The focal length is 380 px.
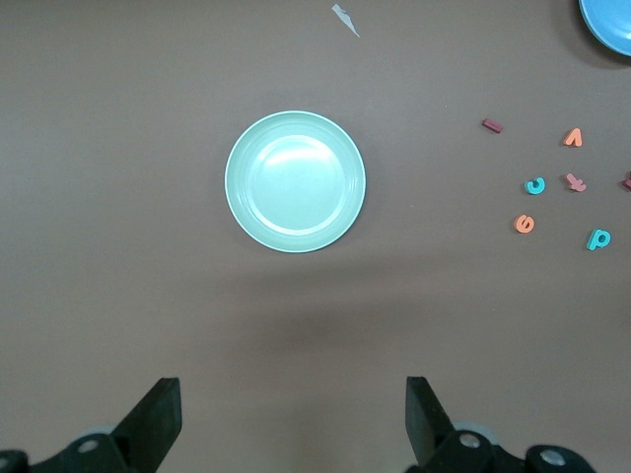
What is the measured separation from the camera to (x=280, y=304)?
587 millimetres

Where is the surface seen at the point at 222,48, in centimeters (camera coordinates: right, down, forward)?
(-13.5, -27.0, 53.4)

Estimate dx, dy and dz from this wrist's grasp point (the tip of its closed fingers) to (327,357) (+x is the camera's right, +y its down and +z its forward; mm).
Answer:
(25, 120, 433)

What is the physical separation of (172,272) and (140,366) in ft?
0.544

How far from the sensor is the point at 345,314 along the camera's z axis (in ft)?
1.925

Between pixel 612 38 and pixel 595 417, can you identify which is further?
pixel 595 417

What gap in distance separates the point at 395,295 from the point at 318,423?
0.245 meters

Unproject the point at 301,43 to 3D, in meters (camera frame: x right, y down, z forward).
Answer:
(-0.024, -0.275, 0.531)

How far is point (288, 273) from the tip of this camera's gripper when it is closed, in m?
0.417

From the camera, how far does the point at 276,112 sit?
21.46 inches

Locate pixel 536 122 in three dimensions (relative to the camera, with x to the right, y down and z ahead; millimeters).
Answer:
(311, -168, 539)

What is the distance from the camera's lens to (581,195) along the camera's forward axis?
0.552 meters

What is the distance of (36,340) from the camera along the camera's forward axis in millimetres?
606

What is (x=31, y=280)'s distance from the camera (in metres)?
0.591

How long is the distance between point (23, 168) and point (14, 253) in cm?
13.2

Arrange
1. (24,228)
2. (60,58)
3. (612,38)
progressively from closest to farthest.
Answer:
(612,38) < (60,58) < (24,228)

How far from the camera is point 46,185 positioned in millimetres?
569

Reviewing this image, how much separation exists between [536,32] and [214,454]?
805 millimetres

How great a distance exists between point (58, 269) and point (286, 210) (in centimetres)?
36.9

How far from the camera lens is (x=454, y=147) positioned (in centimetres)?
54.7

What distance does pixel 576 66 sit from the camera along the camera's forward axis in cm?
52.7

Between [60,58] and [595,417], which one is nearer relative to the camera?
[60,58]

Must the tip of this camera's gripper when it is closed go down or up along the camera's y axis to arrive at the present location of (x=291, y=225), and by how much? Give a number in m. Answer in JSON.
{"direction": "up", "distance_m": 0.085}

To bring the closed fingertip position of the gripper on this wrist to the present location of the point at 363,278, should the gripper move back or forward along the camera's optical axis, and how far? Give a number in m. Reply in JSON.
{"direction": "forward", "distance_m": 0.413}

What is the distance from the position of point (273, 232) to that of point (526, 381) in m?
0.460

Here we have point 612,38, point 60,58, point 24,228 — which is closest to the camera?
point 612,38
